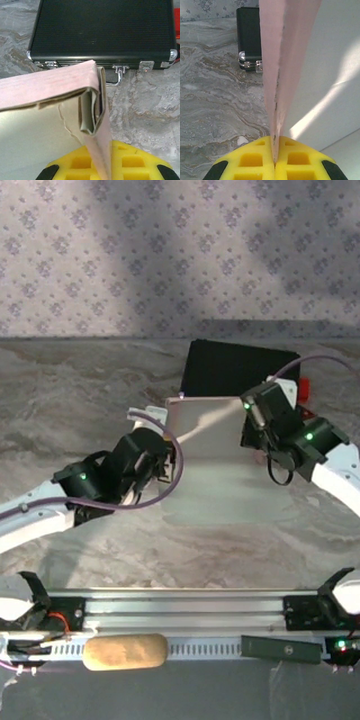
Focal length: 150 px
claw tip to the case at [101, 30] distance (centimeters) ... 25.6
